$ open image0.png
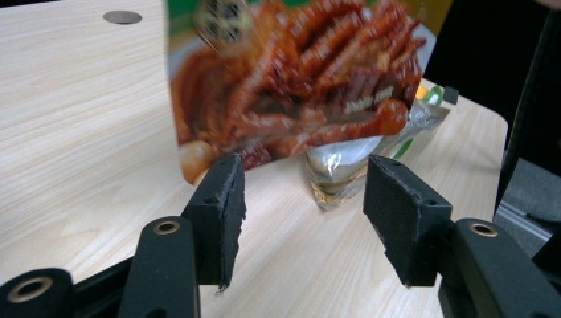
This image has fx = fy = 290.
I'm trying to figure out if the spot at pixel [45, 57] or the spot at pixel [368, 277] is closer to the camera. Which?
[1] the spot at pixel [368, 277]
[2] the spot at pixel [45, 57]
[1] the spot at pixel [368, 277]
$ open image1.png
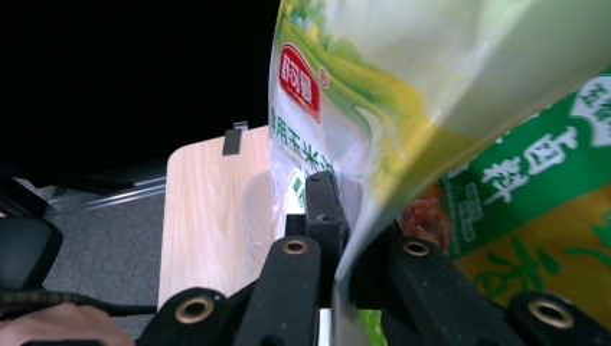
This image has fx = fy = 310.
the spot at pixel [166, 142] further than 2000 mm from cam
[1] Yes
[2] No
[2] No
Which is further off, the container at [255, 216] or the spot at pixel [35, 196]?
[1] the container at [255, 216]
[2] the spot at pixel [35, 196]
[2] the spot at pixel [35, 196]
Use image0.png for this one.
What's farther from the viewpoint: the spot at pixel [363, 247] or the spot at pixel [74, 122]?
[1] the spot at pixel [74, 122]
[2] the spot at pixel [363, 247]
[1] the spot at pixel [74, 122]
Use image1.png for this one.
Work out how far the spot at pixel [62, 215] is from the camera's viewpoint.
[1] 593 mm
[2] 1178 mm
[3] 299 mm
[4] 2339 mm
[2] 1178 mm
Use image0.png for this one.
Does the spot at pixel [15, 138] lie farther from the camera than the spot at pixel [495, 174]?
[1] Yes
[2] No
[2] No
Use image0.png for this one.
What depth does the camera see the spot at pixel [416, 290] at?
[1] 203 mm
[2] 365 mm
[1] 203 mm
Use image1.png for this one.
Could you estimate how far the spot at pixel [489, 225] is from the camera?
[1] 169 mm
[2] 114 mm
[1] 169 mm
